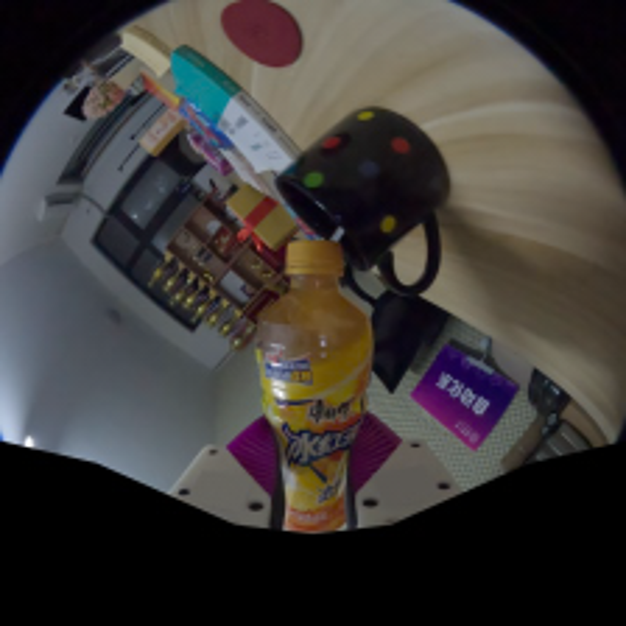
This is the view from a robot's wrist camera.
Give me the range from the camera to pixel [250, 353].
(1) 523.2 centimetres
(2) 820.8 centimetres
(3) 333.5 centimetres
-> 3
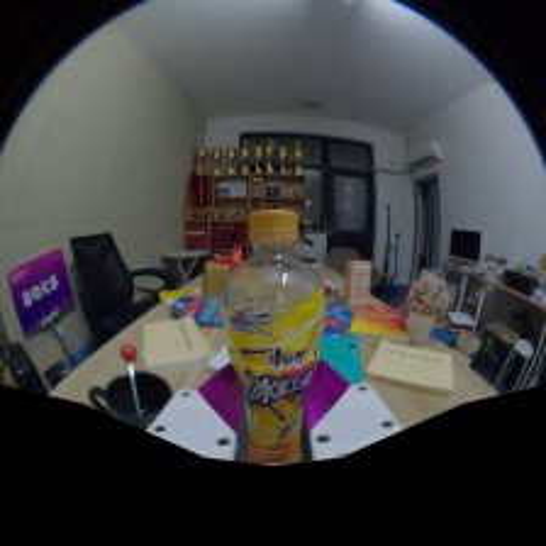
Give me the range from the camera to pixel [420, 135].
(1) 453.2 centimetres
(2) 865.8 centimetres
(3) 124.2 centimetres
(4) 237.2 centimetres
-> 4
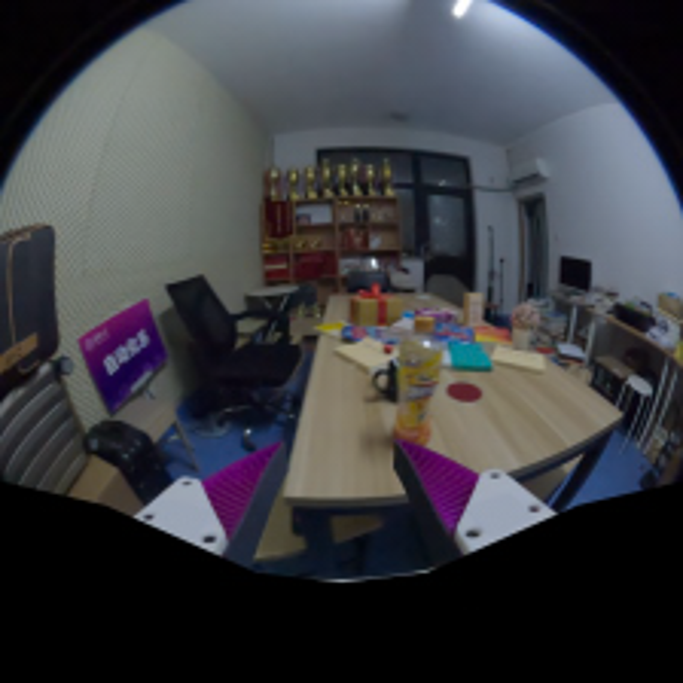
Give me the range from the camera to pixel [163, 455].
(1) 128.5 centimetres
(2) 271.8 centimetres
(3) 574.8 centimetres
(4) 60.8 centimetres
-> 1
